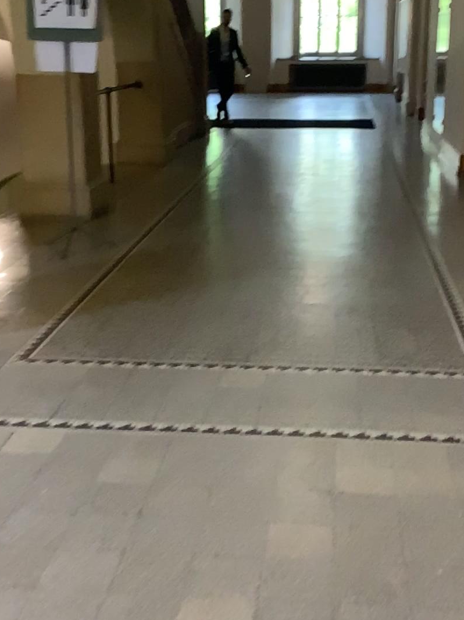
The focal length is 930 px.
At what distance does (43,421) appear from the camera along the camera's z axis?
12.1ft

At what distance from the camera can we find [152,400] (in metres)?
3.90

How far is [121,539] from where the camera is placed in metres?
2.81

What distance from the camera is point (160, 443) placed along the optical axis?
11.4 ft

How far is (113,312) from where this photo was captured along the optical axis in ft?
16.4

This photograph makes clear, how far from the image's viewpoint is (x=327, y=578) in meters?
2.60

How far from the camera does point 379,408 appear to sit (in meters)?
3.81

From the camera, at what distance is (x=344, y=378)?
13.6 feet

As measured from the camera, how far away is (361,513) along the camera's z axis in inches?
116
